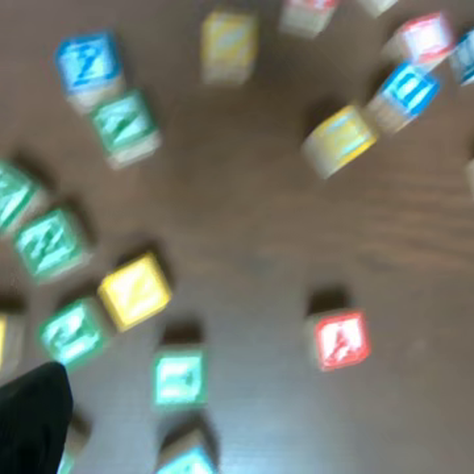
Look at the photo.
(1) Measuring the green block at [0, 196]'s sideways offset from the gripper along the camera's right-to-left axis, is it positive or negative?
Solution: Positive
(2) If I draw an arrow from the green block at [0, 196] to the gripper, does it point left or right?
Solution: Right
